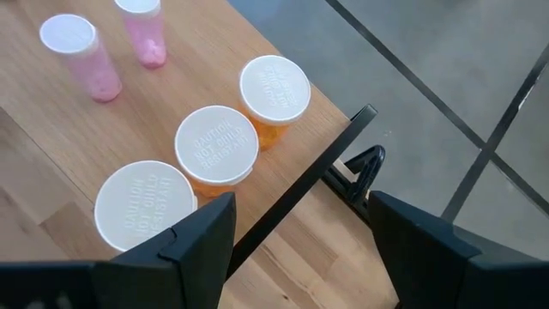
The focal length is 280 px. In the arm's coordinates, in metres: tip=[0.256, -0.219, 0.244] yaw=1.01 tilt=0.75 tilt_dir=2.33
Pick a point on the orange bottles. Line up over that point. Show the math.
Orange bottles: pixel (216, 148)
Going straight down, the gripper lands at: (270, 223)
Offset right in the picture ≈ -0.038 m
Offset up in the picture ≈ 0.035 m
Picture right, in the arm's axes = (cos(yaw), sin(yaw)) = (cos(1.01), sin(1.01)) = (0.532, 0.847)
Picture up, in the arm's axes = (-sin(yaw), cos(yaw)) = (-0.847, 0.532)
Move = offset right * picture right + offset up * picture up = -0.038 * (0.532, 0.847) + 0.035 * (-0.847, 0.532) = (-0.050, -0.014) m
Target = tip + move = (0.256, -0.219) + (-0.050, -0.014) = (0.206, -0.233) m
Distance to move = sqrt((-0.050)^2 + (-0.014)^2) = 0.052 m
Lined up to begin with (within 0.02 m)? 0.052 >= 0.02, so no
